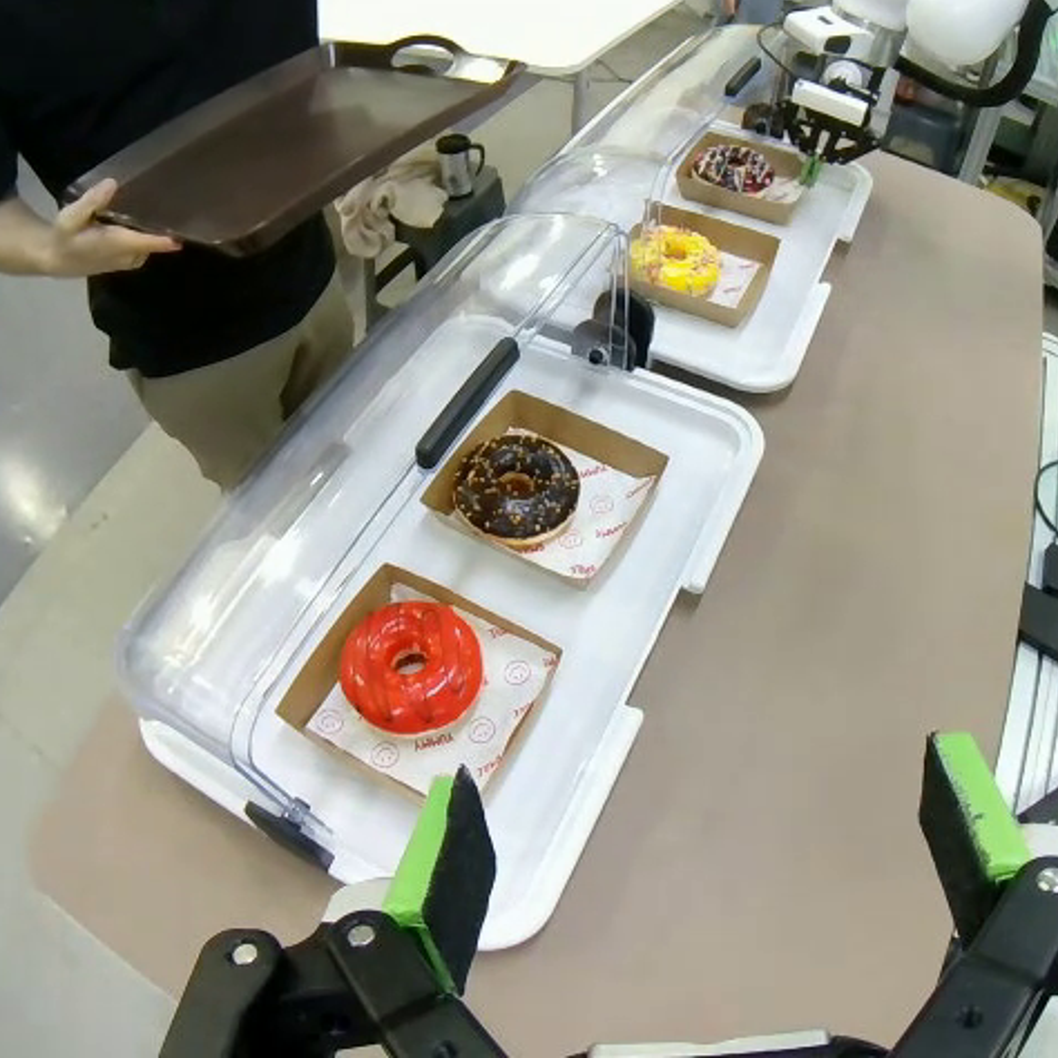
[request] Would a ruler show the red donut at column 411, row 666 as wider than 21 centimetres? Yes or no?
[reply] No
